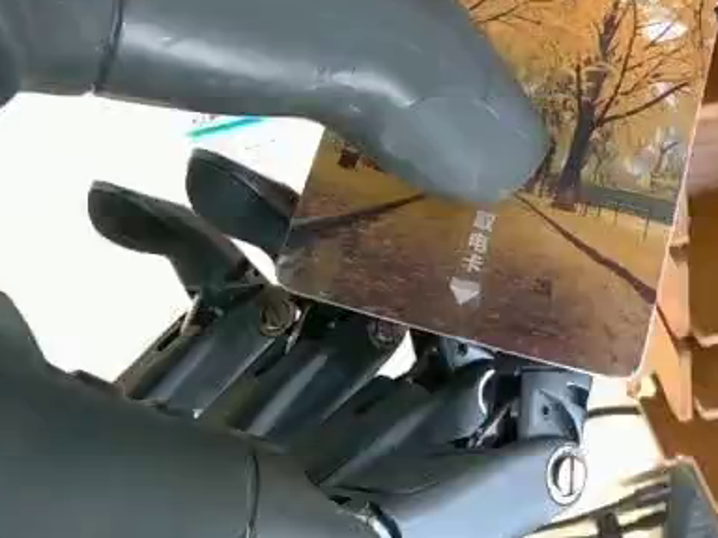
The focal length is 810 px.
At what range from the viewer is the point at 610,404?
16.43 inches

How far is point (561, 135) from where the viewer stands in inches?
4.77

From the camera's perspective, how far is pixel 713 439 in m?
0.230

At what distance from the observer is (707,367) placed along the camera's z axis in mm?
209

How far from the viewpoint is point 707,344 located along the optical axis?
7.63 inches
